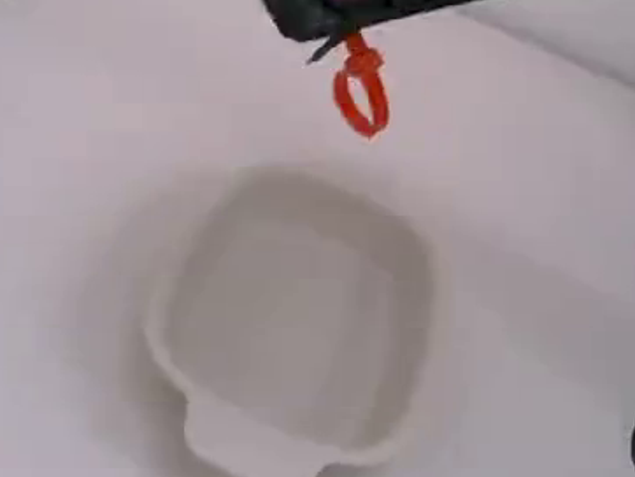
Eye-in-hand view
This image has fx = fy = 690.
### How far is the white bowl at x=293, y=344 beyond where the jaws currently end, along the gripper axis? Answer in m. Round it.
0.23 m along the approach axis.

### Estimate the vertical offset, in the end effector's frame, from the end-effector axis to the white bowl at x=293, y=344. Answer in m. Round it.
You'd move 0.18 m down.

